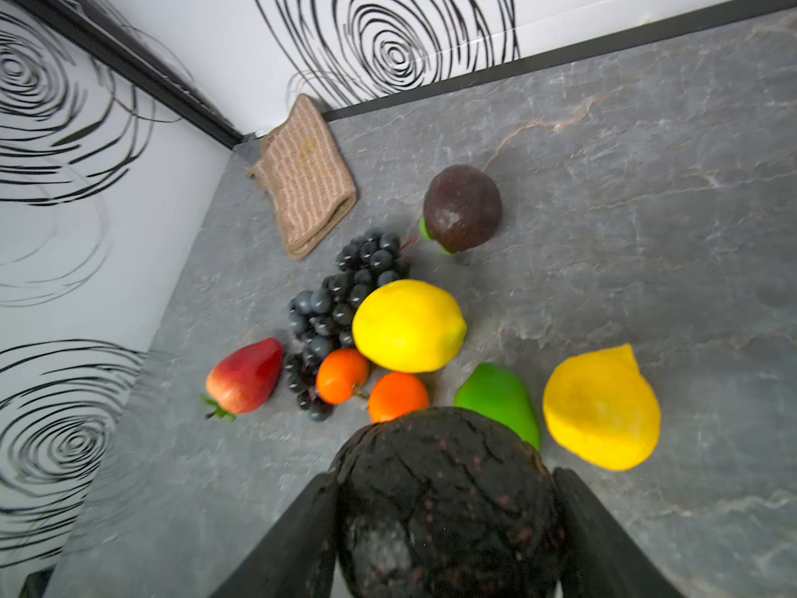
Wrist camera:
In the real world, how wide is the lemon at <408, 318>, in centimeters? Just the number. 7.6
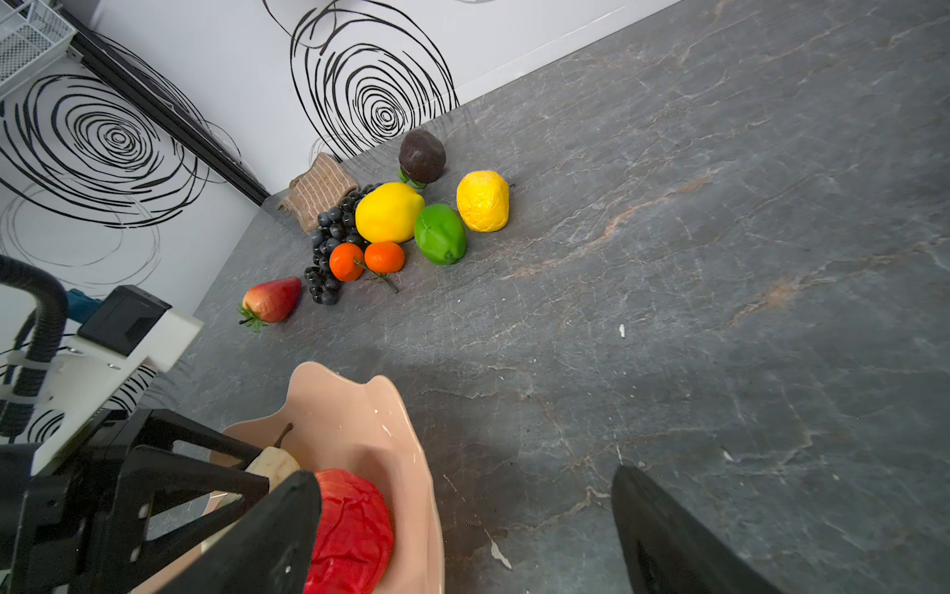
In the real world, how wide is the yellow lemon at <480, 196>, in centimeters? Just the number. 5.0
